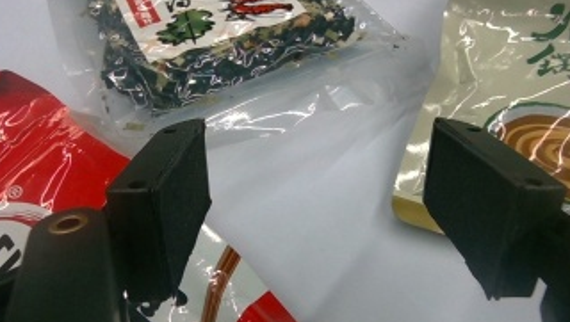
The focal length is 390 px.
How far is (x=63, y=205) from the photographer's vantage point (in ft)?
0.52

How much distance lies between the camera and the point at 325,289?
156 millimetres

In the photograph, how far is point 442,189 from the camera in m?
0.10

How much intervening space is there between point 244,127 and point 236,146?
1.3cm

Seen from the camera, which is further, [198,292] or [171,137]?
[198,292]

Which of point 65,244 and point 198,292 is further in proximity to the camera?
point 198,292

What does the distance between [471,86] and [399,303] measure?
0.348 ft

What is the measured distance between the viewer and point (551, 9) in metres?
0.18

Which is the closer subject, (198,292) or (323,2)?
(198,292)

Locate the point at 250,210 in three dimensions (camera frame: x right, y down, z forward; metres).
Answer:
(-0.016, 0.023, 0.177)

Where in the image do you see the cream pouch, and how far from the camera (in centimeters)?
(565, 111), 16.6 centimeters

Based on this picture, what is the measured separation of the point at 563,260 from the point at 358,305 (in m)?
0.10

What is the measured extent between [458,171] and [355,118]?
4.50 inches

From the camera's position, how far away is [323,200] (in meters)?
0.18

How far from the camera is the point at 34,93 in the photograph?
171 mm

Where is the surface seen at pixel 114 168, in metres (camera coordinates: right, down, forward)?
(-0.071, 0.003, 0.163)

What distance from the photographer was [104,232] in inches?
2.80

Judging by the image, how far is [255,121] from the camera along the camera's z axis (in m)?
0.21
